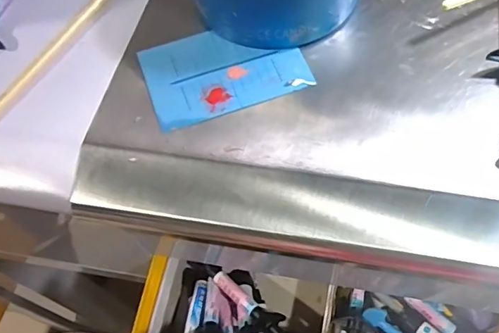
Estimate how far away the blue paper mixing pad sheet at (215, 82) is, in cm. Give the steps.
Edges: (149, 96), (300, 50)
Real span ≈ 8.5 cm
Span in the image = √((300 − 149)² + (96 − 50)²) = 158 px
Focal length ≈ 470 px
Distance = focal length × real span / span in the image = 470 × 8.5 / 158 = 25.3 cm
